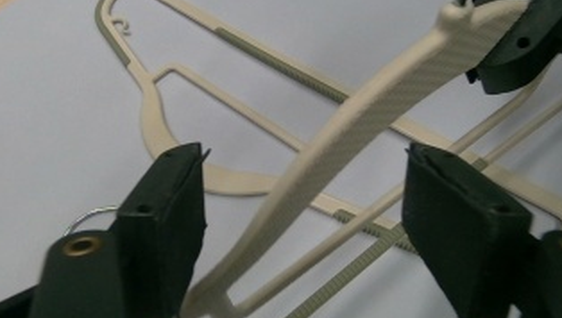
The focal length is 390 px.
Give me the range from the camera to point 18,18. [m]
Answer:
0.349 metres
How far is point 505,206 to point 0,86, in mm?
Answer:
356 millimetres
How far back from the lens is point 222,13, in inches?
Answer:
13.3 inches
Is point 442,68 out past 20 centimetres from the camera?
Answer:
nope
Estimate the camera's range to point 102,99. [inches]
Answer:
11.2 inches
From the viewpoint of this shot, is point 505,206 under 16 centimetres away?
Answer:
yep
